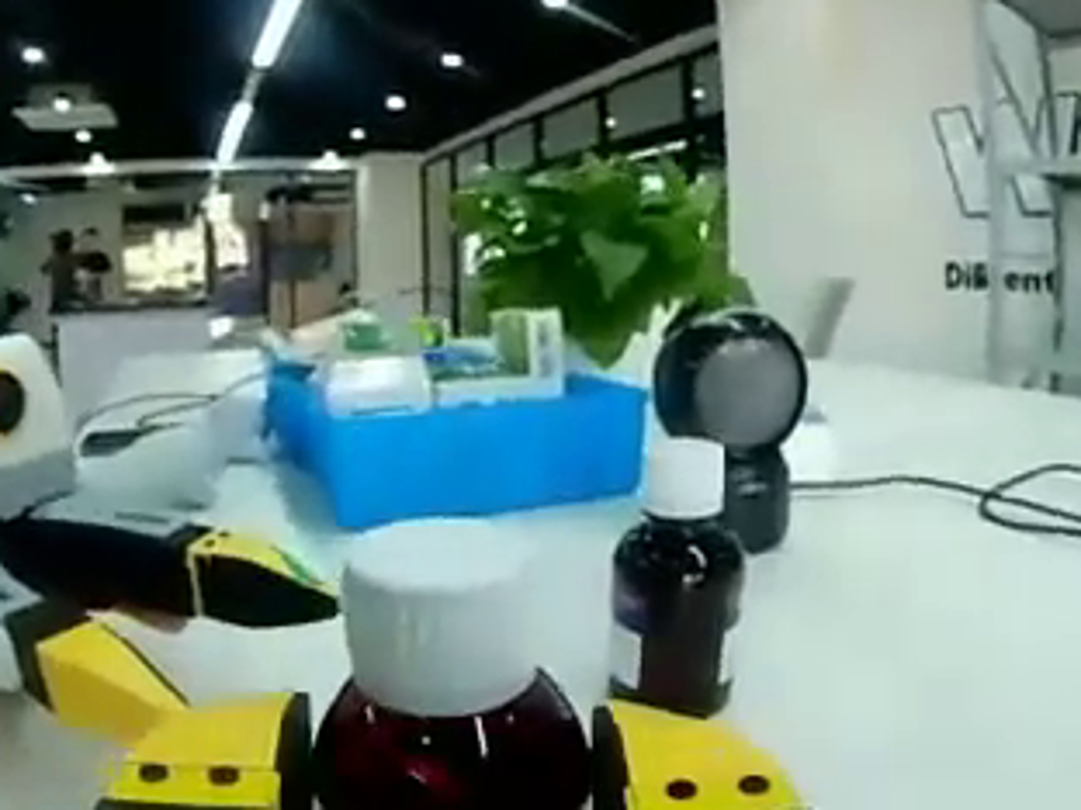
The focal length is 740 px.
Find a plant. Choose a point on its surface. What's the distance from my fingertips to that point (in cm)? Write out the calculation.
Where the fingertips would meet: at (538, 652), depth: about 12.8 cm
Plant: at (604, 244), depth: about 74.3 cm
Ahead = object depth - fingertip depth = 74.3 - 12.8 = 61.5 cm
Right of the fingertips: about 12.0 cm
Down from the fingertips: about -16.7 cm
Total distance = sqrt(ahead^2 + right^2 + down^2) = sqrt(61.5^2 + 12.0^2 + (-16.7)^2) = 64.8 cm
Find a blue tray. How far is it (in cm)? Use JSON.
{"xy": [490, 455], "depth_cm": 47.9}
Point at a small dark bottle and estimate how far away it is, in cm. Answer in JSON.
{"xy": [452, 745], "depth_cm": 9.1}
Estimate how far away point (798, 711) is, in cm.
23.0
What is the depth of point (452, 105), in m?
5.988
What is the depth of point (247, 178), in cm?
590.0
